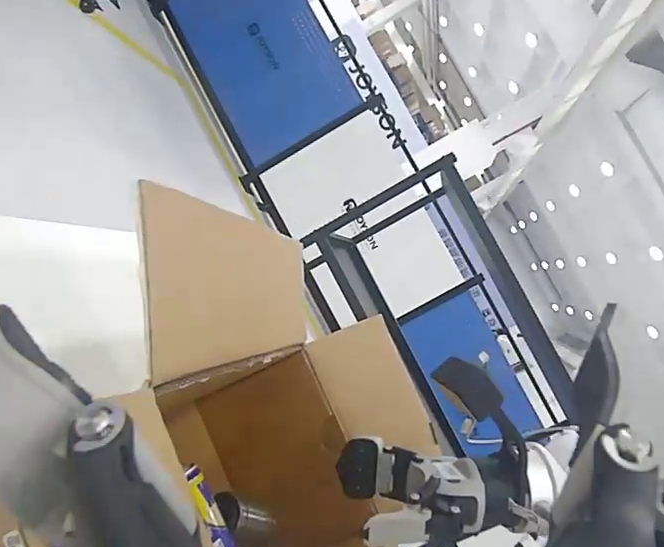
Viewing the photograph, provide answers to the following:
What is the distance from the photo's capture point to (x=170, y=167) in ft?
8.449

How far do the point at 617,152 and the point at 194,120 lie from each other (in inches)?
203.93

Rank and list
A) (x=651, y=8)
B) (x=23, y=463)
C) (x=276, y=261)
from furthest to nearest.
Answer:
(x=651, y=8), (x=276, y=261), (x=23, y=463)

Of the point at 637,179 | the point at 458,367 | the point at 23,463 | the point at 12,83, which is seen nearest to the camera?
the point at 23,463

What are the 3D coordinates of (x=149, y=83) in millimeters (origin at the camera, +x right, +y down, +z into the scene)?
(-1064, -1109, 2885)

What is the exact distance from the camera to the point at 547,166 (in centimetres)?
637.5

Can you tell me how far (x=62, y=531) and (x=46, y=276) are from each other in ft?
1.477

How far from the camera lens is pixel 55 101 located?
1878mm

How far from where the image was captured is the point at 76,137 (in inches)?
74.12

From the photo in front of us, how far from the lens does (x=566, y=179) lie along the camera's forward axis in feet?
20.444

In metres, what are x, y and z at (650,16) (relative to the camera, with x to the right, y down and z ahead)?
(3.334, -2.714, 4.716)

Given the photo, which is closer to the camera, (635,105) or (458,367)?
(458,367)

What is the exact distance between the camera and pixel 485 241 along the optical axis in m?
1.049

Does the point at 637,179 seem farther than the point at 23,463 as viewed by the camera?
Yes

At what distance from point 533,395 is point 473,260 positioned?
100.3 cm

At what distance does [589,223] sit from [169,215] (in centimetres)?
689.0

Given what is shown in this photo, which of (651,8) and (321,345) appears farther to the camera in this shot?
(651,8)

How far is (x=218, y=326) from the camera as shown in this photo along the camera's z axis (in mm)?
348

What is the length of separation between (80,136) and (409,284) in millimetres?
2078

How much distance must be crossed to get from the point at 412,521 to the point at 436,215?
9.864 feet

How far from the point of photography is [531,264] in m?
6.354

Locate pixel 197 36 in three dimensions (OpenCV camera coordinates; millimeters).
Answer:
(-1043, -1840, 3816)

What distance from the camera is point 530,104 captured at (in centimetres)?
590.5
